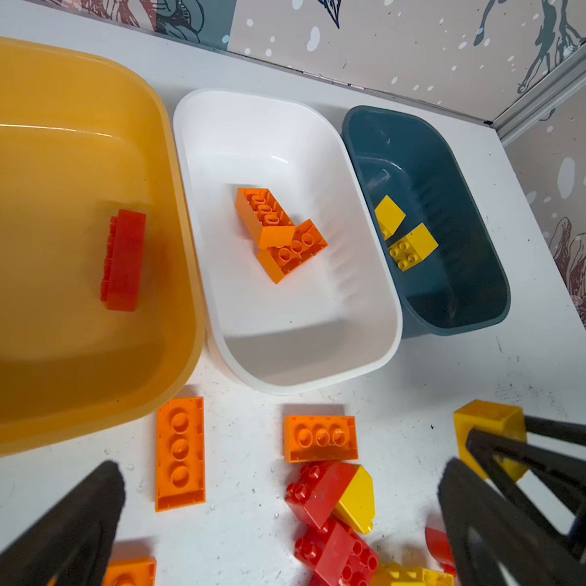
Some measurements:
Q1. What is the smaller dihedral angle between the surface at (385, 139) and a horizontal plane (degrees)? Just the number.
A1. 81

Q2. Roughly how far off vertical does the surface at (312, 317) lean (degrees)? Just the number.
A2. 89

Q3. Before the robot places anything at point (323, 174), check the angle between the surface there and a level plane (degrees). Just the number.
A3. 81

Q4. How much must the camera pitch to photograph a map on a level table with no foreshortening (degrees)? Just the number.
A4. 33

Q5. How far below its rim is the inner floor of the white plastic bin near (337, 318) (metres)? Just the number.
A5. 0.06

